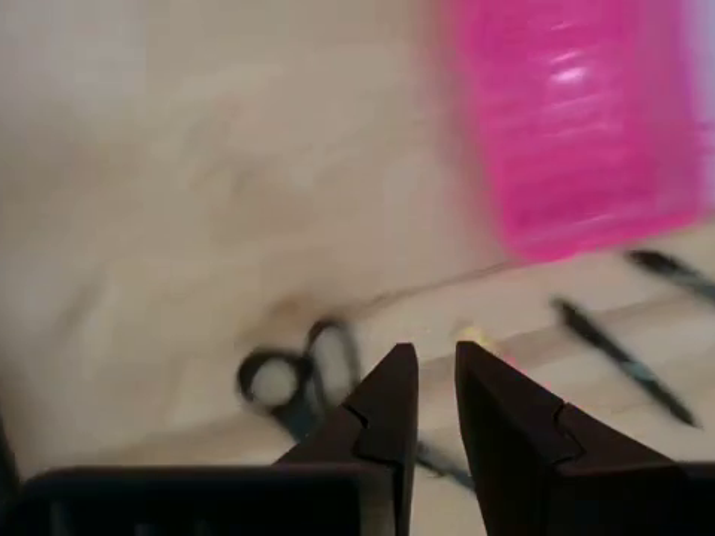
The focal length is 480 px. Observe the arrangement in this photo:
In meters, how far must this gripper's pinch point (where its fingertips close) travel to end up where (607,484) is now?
0.064

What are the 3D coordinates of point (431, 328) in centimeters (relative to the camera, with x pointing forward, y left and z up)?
(29.9, -4.6, -3.8)

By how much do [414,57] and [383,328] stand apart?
0.158m

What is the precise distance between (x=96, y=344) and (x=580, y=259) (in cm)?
29.7

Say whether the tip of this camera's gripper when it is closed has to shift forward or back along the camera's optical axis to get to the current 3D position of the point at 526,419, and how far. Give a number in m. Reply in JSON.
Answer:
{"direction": "back", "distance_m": 0.041}

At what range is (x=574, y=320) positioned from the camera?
11.75 inches

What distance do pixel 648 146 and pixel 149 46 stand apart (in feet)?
0.968

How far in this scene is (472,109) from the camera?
0.892ft

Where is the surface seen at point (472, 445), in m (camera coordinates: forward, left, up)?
(0.090, -0.022, -0.034)

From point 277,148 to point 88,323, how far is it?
0.491ft

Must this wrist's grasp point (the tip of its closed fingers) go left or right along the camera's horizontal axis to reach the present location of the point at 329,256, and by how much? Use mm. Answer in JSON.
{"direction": "left", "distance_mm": 33}

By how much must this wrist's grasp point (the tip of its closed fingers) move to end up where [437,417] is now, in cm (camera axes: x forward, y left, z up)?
(19.6, -3.4, -7.6)

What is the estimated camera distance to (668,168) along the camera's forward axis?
287mm

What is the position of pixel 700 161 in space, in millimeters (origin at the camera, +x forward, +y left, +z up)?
(287, -215, 67)

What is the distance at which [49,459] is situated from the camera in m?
0.295

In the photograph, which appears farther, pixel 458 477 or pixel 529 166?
pixel 458 477

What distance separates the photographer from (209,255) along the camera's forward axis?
28.7 centimetres

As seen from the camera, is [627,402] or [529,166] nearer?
[529,166]

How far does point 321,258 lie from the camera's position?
11.32 inches

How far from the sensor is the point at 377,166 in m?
0.275

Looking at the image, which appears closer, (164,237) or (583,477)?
(583,477)

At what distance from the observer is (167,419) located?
11.78 inches

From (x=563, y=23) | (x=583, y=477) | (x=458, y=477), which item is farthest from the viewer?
(x=458, y=477)

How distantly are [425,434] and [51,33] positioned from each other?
0.311 metres

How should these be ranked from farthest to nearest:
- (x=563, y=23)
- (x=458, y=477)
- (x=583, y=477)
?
1. (x=458, y=477)
2. (x=563, y=23)
3. (x=583, y=477)

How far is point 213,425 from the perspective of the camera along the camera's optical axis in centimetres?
30.1

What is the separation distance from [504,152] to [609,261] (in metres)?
0.100
